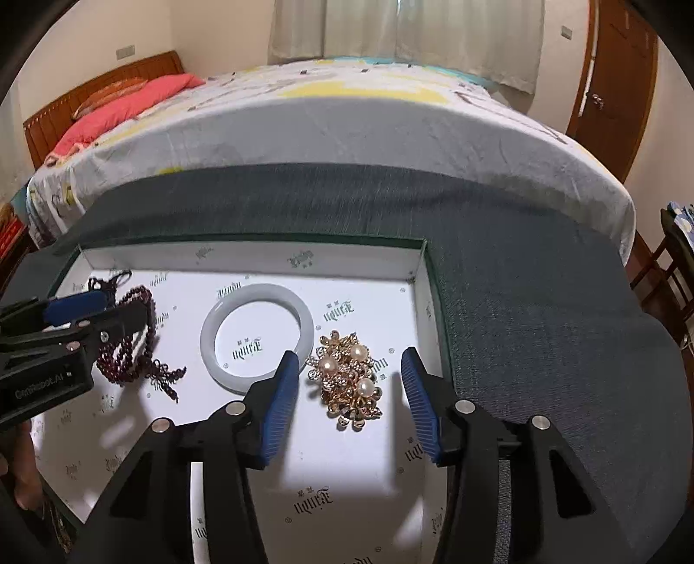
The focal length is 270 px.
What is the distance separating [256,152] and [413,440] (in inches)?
14.94

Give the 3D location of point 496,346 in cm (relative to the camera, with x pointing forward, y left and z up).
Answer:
(14.9, -9.3, -3.6)

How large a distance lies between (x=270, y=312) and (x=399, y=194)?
186 mm

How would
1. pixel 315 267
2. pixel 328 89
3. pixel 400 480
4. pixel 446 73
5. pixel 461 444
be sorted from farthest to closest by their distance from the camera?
1. pixel 446 73
2. pixel 328 89
3. pixel 315 267
4. pixel 400 480
5. pixel 461 444

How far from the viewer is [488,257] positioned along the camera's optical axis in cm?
20.6

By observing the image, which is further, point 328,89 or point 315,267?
point 328,89

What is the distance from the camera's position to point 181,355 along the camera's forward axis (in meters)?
0.136

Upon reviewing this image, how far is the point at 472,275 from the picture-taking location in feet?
0.627

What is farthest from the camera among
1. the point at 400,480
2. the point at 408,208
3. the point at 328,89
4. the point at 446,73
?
the point at 446,73

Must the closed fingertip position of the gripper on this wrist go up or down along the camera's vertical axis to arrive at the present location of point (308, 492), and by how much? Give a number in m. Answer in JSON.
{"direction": "down", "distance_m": 0.057}

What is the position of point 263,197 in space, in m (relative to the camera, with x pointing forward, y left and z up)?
(0.261, 0.093, 0.100)

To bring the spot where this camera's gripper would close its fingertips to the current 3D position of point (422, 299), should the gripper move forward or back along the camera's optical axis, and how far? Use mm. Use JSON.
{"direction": "forward", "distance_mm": 19}

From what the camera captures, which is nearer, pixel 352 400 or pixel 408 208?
pixel 352 400

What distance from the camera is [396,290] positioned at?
16.8 centimetres

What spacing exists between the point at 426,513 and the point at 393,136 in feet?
1.162

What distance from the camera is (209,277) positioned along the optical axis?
0.173m

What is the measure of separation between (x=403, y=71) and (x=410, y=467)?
1128mm

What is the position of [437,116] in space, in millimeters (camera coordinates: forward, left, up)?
(261, -107, 212)

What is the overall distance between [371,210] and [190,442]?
23.3 cm

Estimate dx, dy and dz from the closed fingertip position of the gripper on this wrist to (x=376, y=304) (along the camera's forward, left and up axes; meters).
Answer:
(0.032, -0.015, 0.028)

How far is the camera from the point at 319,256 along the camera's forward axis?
16.2 cm

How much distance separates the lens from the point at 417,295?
0.157 m

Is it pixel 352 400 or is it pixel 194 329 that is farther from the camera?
pixel 194 329

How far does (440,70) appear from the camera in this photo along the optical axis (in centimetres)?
104.3

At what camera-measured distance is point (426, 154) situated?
11.47 inches

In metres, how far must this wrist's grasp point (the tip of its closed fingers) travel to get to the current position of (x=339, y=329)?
0.027

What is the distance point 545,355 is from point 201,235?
0.251 metres
